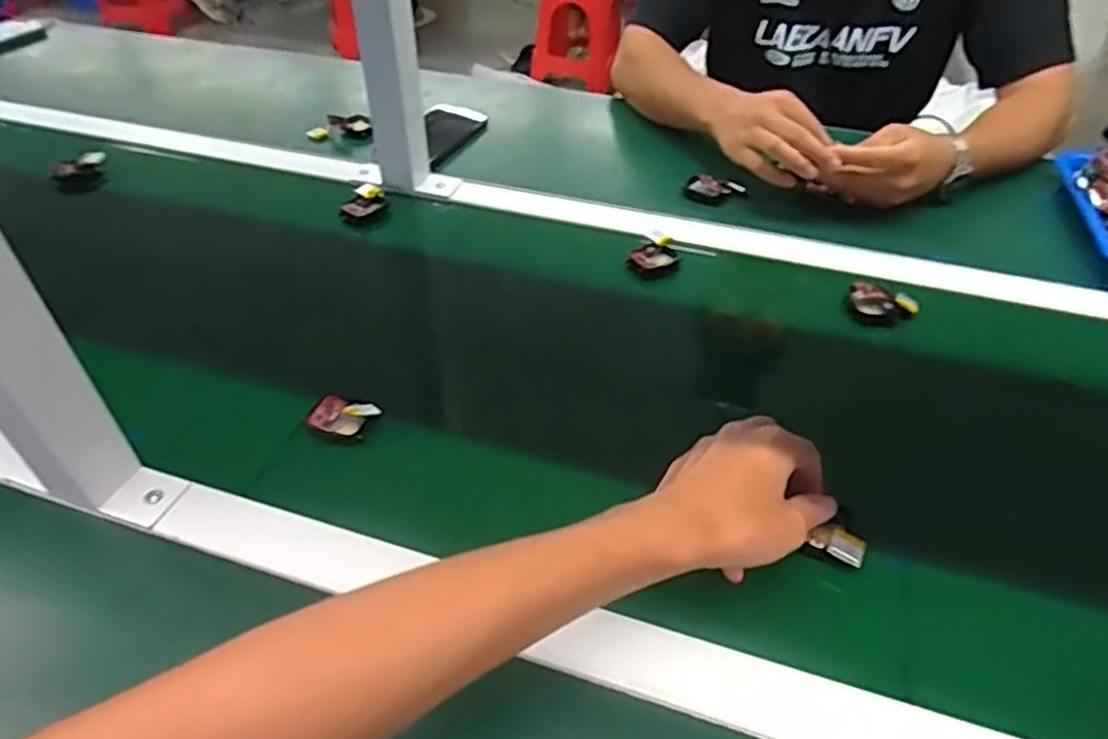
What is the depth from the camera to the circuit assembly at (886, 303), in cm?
60.5
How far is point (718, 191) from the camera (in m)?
0.731
